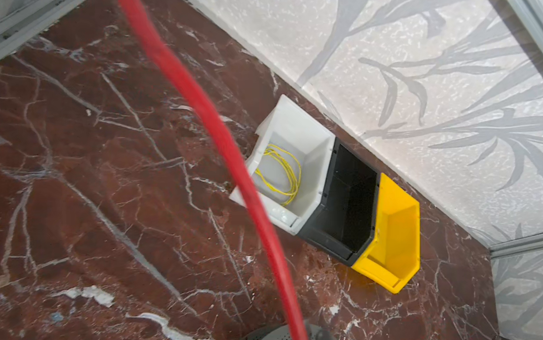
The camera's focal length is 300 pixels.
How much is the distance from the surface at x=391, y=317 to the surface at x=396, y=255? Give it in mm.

112 mm

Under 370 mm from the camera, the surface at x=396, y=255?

no

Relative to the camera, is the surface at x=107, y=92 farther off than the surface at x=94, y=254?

yes

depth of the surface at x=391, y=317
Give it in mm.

545 mm

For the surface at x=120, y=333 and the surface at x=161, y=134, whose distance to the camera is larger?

the surface at x=161, y=134

